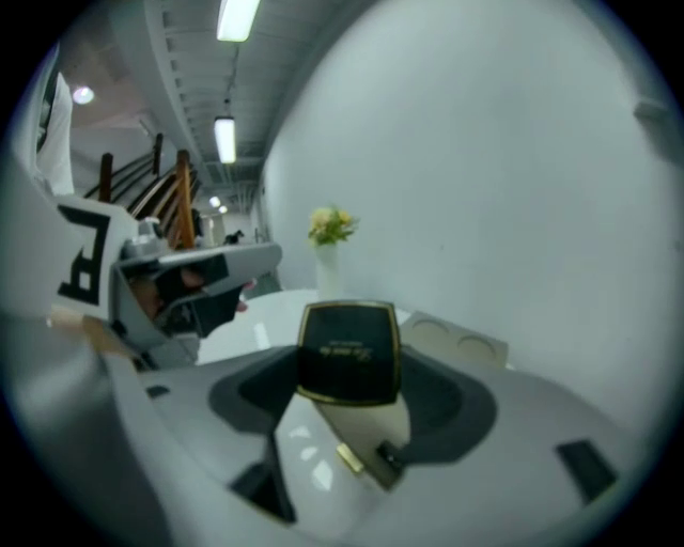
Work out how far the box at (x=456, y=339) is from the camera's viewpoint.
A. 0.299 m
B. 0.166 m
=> A
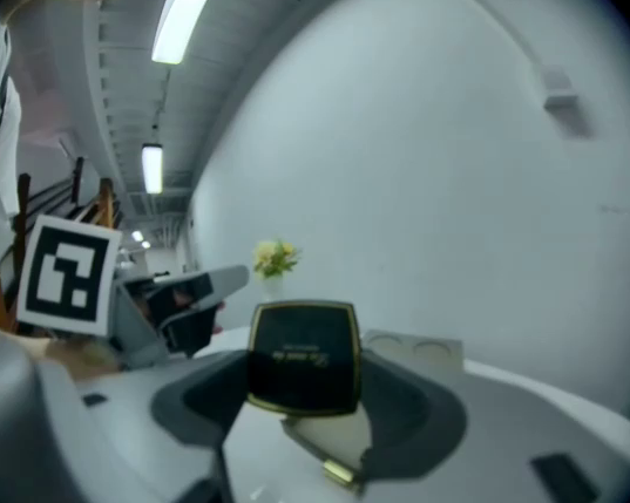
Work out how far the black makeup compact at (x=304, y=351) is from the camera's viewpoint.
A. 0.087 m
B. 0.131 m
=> A
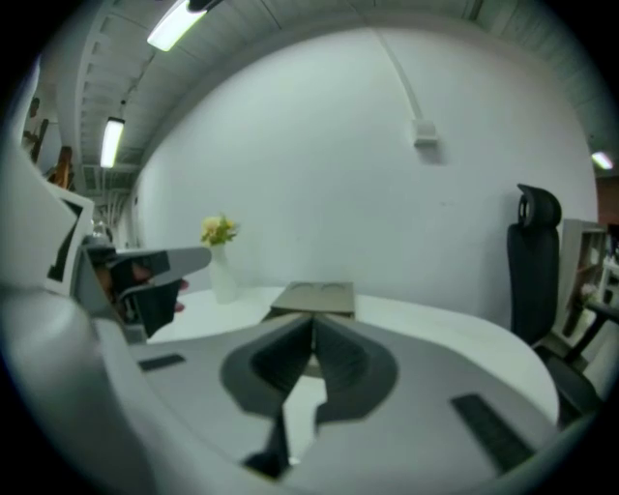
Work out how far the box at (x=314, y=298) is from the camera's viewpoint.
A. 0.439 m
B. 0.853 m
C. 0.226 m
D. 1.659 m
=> A
